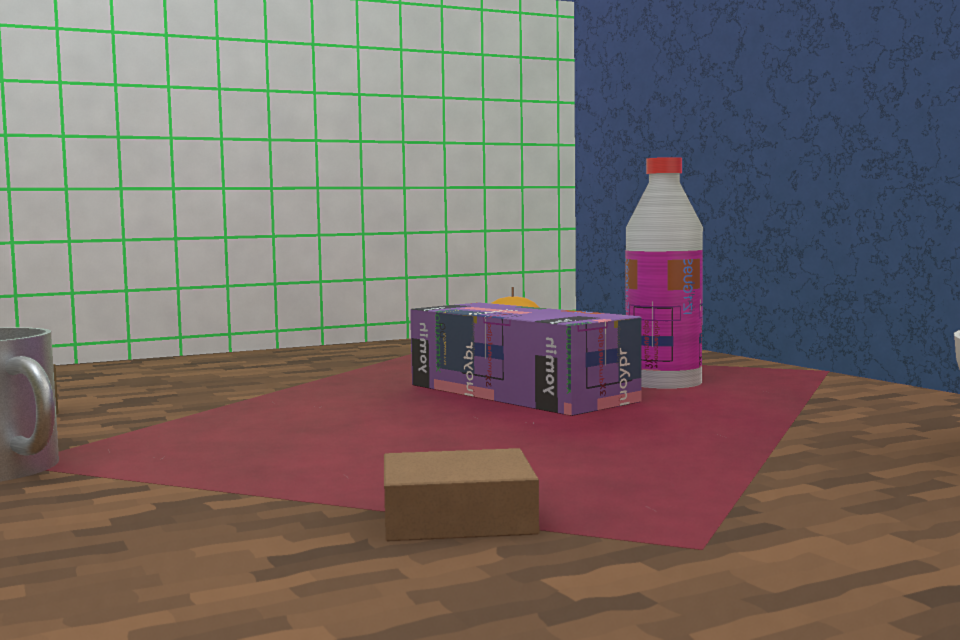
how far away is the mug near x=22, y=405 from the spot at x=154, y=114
569 millimetres.

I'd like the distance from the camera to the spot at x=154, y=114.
1100 millimetres.

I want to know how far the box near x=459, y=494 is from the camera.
478 millimetres.

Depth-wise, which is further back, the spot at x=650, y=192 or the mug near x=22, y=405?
The spot at x=650, y=192.

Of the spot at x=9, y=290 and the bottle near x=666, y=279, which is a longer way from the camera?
The spot at x=9, y=290.

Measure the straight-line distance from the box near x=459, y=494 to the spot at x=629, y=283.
447 millimetres.

